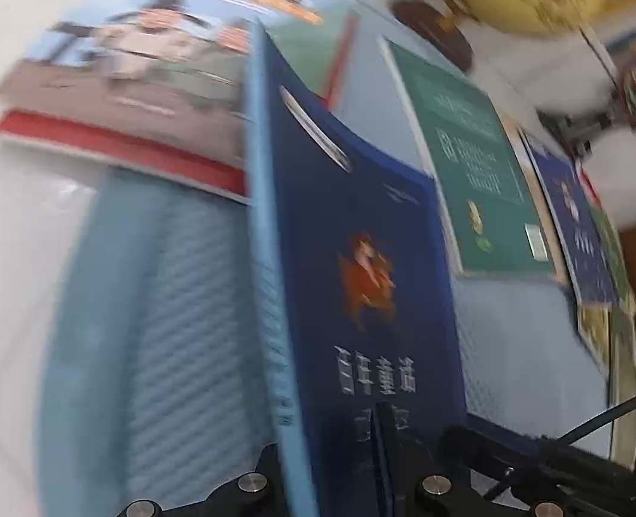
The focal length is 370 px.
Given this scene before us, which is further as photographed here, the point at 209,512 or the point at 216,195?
the point at 216,195

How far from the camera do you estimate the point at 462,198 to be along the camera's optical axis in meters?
0.29

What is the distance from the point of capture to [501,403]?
26.0cm

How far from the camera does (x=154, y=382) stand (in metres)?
0.15

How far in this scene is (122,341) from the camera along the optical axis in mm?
147

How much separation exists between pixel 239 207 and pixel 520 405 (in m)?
0.28

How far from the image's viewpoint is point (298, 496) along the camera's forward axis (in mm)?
69

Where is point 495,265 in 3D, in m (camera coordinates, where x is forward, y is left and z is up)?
(0.294, -0.152, -0.003)

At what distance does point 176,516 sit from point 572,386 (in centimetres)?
43.5

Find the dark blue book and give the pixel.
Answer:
(372, 291)

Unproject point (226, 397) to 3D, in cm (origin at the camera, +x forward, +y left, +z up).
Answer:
(16.2, 4.4, -6.4)

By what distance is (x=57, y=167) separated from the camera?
15.7 centimetres

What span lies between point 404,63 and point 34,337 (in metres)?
0.37

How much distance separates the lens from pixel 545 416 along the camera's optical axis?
0.29 meters

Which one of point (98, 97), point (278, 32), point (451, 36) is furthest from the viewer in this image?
point (451, 36)

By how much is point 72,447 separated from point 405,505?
139mm

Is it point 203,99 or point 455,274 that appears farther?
point 455,274

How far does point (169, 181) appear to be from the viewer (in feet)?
0.59
